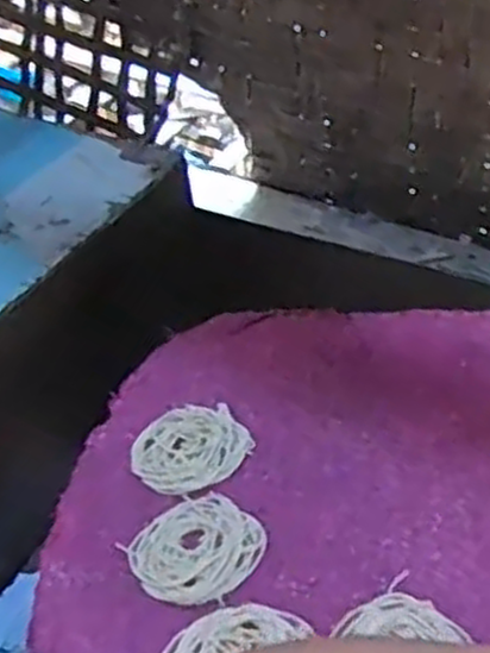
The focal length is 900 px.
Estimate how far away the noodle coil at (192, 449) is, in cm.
60.2
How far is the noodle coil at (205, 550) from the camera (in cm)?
54.2
